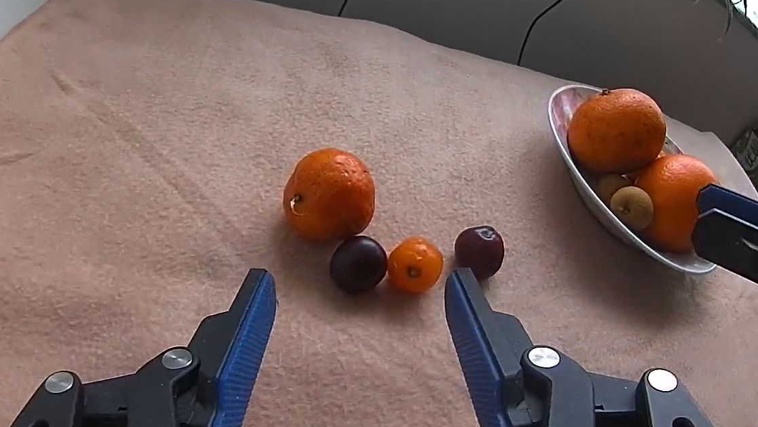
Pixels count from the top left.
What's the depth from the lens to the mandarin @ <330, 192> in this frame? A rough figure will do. 6 in
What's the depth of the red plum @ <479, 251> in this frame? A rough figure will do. 7 in
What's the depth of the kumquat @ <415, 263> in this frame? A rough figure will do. 6 in
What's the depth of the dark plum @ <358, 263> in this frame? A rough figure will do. 6 in
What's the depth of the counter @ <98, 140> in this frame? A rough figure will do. 7 in
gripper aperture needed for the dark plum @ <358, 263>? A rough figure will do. 1 in
